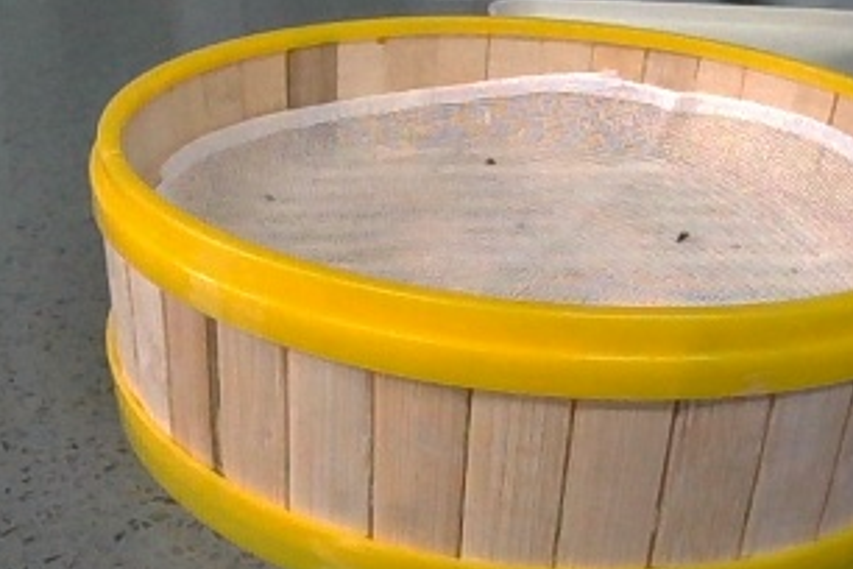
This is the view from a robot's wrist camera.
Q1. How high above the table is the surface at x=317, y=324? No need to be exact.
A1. ~58mm.

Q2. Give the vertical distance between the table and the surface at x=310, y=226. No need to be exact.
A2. ~27mm.

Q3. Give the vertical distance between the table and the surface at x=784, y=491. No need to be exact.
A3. ~30mm.

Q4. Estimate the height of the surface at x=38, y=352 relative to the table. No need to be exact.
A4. ~0mm.

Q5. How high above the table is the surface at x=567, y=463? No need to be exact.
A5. ~38mm.

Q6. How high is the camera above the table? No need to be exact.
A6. ~145mm.

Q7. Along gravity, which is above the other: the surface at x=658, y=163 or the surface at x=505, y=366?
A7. The surface at x=505, y=366.

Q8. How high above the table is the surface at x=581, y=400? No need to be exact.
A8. ~51mm.

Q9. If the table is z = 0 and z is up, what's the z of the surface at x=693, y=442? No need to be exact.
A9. ~43mm.

